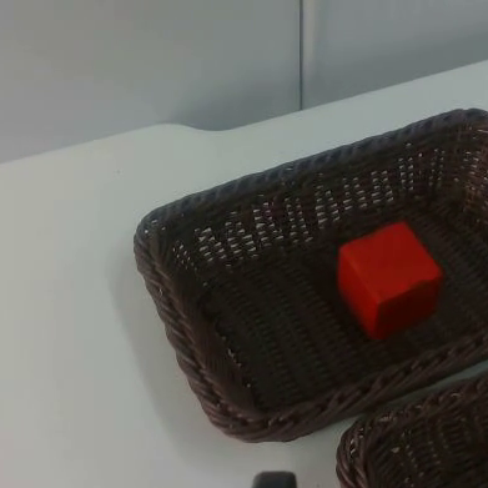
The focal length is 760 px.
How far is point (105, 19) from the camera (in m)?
0.577
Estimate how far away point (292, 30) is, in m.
0.652
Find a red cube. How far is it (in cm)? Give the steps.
Location: (388, 275)
Opposite edges: (368, 235), (413, 325)
Span in pixels = √((413 − 368)² + (325 − 235)²) = 101 px
Actual span ≈ 6.8 cm
Distance from the camera = focal length × actual span ÷ span in pixels = 760 × 6.8 ÷ 101 = 51.2 cm
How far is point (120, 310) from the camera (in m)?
0.554
